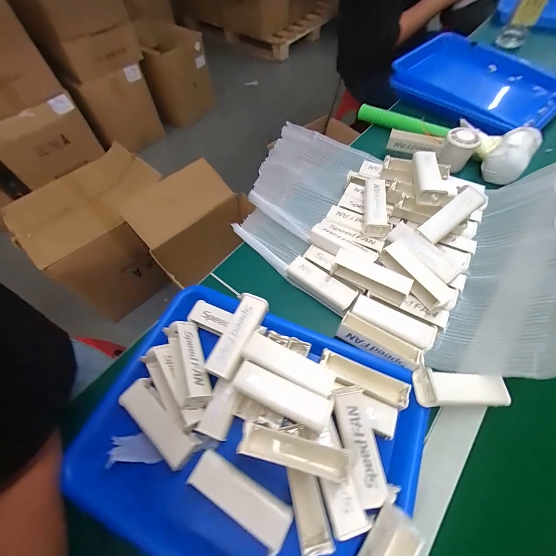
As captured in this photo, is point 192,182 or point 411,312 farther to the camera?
point 192,182

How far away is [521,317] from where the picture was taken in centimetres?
31.5

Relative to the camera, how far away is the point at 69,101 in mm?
1262

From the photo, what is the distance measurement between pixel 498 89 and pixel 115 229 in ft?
3.69

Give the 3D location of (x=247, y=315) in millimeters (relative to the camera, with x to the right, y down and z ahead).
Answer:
(-38, 46, 328)

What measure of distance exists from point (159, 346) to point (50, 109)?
1560 millimetres

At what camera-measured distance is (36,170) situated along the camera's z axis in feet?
4.38

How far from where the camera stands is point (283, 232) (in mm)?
451

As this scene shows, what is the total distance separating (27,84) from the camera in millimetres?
1128

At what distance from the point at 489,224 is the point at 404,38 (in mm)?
794

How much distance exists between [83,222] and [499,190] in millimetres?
1135

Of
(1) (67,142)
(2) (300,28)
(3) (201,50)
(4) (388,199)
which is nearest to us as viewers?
(4) (388,199)

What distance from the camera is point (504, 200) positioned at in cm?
43.8

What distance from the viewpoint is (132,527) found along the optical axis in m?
0.25

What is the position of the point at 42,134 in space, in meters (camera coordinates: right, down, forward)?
(-1.135, -0.694, 1.293)

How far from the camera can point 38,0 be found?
112.7cm

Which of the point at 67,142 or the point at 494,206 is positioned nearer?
the point at 494,206

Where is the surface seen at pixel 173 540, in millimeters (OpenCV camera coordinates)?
(-96, 242, 247)

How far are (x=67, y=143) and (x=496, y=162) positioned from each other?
5.689ft

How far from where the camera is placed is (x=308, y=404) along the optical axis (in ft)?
0.90

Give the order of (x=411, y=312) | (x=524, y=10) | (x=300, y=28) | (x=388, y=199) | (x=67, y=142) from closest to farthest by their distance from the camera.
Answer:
(x=411, y=312)
(x=388, y=199)
(x=524, y=10)
(x=67, y=142)
(x=300, y=28)

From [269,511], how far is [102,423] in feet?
0.67
